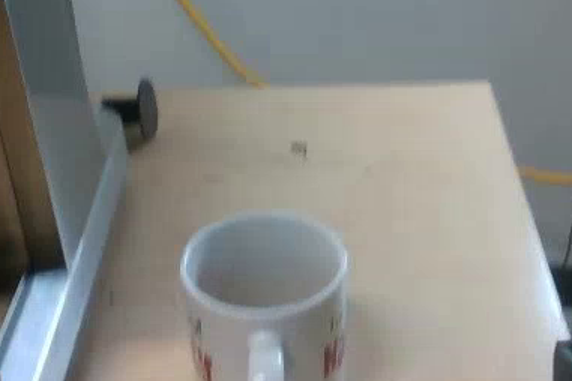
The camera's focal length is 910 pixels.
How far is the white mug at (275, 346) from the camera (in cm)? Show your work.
Real size ≈ 7.5 cm
Opposite edges: (193, 354), (345, 340)
Size in the image = √((345 - 193)² + (354 - 340)²) = 153 px
Depth = focal length · real size / size in the image = 910 · 7.5 / 153 = 44.6 cm
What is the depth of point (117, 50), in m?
1.266
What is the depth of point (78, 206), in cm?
54.5
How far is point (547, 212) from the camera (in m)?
1.334
